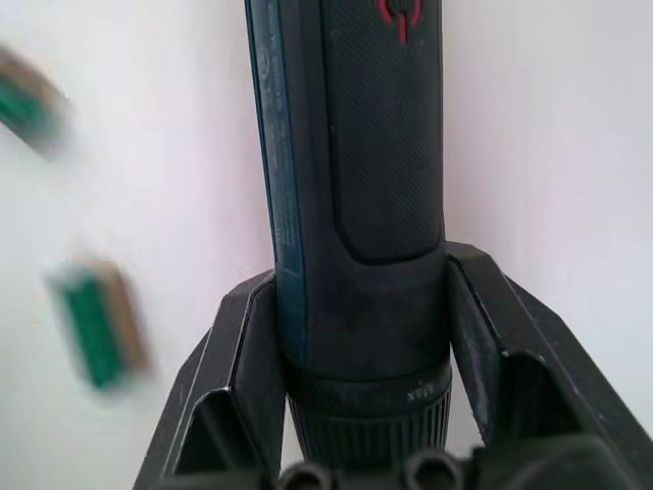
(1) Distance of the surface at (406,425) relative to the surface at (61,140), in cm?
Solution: Approximately 15.2 cm
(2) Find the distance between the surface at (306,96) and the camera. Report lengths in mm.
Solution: Approximately 66 mm
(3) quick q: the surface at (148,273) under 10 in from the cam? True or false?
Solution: True
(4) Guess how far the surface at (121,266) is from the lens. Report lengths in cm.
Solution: Approximately 14.8 cm
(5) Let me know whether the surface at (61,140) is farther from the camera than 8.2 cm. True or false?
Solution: True
